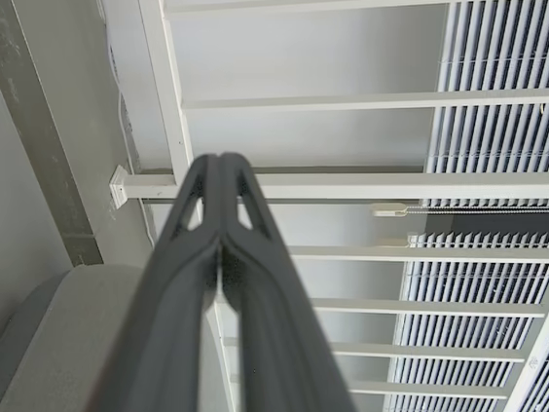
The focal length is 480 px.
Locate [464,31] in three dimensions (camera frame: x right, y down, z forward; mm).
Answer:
(318, -293, 812)

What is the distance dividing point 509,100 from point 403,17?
0.285 m

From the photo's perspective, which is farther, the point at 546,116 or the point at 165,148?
the point at 165,148

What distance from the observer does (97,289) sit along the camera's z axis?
71.9 cm

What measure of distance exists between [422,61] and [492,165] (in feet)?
0.860

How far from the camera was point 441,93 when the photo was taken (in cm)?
88.3

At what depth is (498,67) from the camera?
850 mm

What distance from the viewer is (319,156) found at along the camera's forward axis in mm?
1228

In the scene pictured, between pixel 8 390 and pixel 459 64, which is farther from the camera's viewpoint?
pixel 459 64

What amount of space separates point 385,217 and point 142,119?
2.120 ft

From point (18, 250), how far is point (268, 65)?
667 millimetres

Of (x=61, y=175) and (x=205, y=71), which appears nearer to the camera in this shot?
(x=61, y=175)

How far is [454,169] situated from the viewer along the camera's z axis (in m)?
1.045

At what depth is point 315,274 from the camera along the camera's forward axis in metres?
1.314

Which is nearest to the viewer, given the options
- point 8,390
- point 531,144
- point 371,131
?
point 8,390

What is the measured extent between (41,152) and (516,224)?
1.015 m

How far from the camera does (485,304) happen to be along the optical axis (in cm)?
126.9

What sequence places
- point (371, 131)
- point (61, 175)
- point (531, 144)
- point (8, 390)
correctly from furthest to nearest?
point (371, 131) → point (531, 144) → point (61, 175) → point (8, 390)

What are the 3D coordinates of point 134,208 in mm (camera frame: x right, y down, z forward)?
(-350, 8, 1170)

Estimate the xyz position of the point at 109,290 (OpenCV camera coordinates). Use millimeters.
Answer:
(-251, 130, 718)

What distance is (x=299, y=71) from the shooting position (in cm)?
109.9

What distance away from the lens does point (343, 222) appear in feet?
4.324

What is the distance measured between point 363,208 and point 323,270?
0.193m
